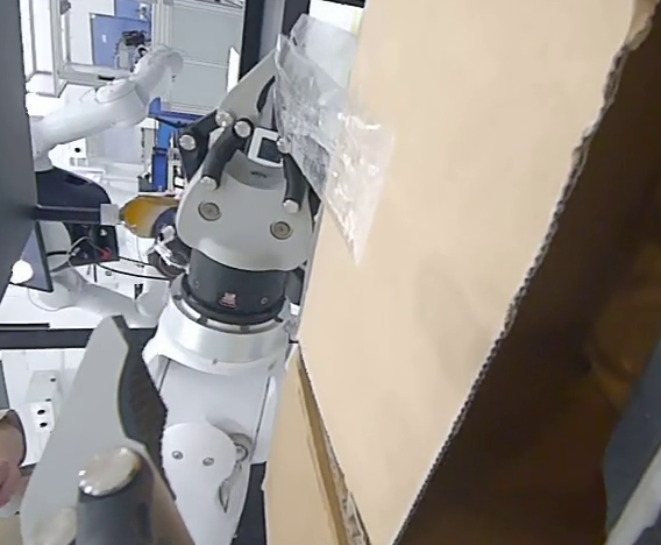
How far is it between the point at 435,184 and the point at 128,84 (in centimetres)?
150.4

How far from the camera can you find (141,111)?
1.488 metres

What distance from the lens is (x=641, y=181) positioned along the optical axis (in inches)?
8.76

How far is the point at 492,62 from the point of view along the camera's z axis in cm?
9.9

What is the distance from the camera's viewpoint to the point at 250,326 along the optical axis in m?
0.350

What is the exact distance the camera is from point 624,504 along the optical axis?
0.076 m

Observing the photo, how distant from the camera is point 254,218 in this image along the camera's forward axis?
0.316 metres

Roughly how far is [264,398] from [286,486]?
12.9 centimetres

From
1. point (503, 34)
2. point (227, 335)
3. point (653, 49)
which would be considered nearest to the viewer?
point (503, 34)

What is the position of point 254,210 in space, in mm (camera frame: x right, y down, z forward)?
(-41, -34, 315)

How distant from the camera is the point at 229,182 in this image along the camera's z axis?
0.311 meters

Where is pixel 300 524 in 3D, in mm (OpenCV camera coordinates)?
(-12, 100, 232)

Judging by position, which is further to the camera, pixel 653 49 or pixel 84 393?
pixel 653 49

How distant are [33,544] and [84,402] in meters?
0.022

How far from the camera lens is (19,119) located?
2.793ft

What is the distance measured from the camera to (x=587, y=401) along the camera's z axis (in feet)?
0.868

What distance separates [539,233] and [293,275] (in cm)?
26.5

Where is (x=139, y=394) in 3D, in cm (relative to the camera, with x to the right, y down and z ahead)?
(-3.3, 2.1, 10.5)

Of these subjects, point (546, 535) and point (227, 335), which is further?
point (227, 335)

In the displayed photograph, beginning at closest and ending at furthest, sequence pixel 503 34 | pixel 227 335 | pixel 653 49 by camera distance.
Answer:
pixel 503 34 < pixel 653 49 < pixel 227 335

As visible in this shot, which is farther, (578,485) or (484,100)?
(578,485)

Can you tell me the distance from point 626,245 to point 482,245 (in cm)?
17.3

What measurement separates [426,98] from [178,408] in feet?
0.994
